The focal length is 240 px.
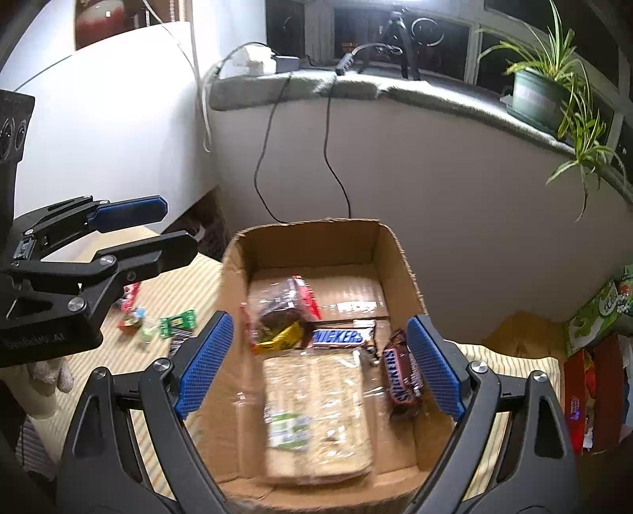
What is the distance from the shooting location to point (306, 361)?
0.181 m

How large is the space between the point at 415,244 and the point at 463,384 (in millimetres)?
503

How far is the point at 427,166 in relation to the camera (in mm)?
399

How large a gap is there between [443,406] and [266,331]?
182 mm

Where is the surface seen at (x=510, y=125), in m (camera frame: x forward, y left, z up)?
(0.271, -0.321, 0.207)

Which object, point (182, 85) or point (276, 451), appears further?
point (182, 85)

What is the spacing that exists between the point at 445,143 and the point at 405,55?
0.732 feet

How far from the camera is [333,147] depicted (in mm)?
454

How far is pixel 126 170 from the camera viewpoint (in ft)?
1.313

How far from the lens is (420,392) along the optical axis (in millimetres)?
158

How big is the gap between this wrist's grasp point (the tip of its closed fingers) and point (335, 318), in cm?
12.4

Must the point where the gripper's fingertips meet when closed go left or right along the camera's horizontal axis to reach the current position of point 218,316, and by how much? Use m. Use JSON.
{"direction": "left", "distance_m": 0.047}

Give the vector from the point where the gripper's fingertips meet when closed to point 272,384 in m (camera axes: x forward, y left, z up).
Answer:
(0.041, 0.037, -0.071)

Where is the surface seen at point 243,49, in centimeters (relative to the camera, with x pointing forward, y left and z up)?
(37.8, 16.3, 43.6)

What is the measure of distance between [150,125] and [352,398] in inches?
24.78

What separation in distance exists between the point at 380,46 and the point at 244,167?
44.9 centimetres

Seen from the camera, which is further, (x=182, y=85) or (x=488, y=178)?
(x=182, y=85)

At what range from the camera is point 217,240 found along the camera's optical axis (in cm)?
81.9

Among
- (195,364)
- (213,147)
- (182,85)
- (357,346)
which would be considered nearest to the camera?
(195,364)

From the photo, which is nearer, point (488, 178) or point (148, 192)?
point (488, 178)

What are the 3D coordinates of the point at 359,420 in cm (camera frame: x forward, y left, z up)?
(14.6, -3.0, -12.6)

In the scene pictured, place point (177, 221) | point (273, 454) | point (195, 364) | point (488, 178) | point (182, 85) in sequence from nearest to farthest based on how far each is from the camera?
point (195, 364) < point (273, 454) < point (488, 178) < point (182, 85) < point (177, 221)

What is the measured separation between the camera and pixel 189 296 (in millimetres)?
272

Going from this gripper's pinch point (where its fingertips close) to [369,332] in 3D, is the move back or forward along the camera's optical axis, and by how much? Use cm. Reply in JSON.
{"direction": "forward", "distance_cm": 8.5}

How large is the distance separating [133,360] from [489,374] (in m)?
0.327

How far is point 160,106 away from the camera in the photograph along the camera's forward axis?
410 mm

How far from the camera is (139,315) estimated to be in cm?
23.1
